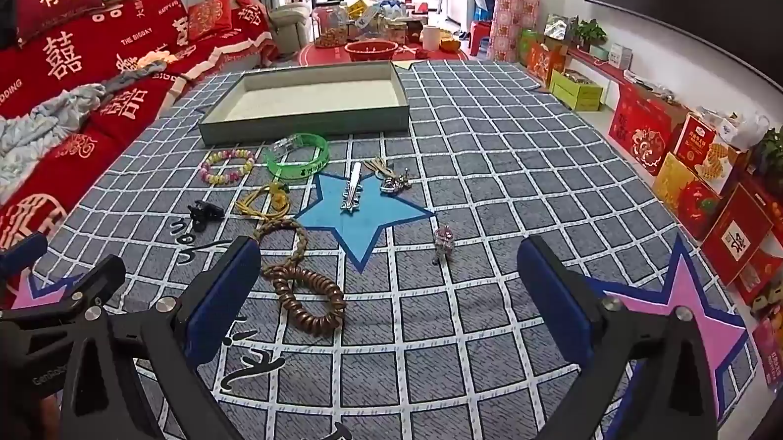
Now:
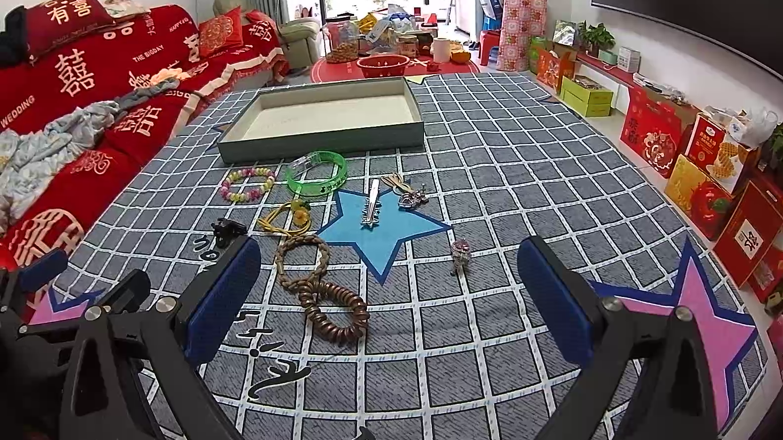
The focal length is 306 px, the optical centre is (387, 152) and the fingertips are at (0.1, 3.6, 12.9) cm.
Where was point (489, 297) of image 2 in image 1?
[473, 288]
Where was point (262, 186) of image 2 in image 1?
[242, 168]
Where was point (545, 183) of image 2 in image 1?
[532, 173]
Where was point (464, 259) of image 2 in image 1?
[447, 247]
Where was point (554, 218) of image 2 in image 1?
[542, 208]
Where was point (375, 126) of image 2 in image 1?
[359, 109]
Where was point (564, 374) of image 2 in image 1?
[551, 371]
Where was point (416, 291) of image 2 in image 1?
[396, 280]
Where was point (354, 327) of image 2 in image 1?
[330, 317]
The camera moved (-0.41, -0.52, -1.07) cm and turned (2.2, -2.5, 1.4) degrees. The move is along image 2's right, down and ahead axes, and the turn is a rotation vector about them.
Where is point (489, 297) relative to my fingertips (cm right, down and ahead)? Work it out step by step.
Same point in image 1: (473, 288)
Lens distortion: too large to triangulate
Depth by eye: about 20.3 cm
Right of the camera: about 7.7 cm
Down from the camera: about 10.9 cm
From the fingertips = (right, down, depth) - fingertips = (7.7, 10.9, 20.3) - (0.1, 3.6, 12.9) = (7.6, 7.3, 7.4) cm
If I closed now, would that point be between the fingertips? no
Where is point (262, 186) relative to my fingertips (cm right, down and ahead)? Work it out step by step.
Same point in image 1: (242, 168)
Lens distortion: small
Corrected for the turn = (242, 168) rotated by (-2.2, 2.5, -1.4) degrees = (258, 183)
Shift in x = 258 - 262 = -4 px, too small to triangulate
Depth by eye: about 33.4 cm
Right of the camera: about -14.5 cm
Down from the camera: about 3.9 cm
From the fingertips = (right, down, depth) - fingertips = (-14.5, 3.9, 33.4) - (0.1, 3.6, 12.9) = (-14.6, 0.3, 20.5) cm
If I closed now, would that point be between the fingertips? no
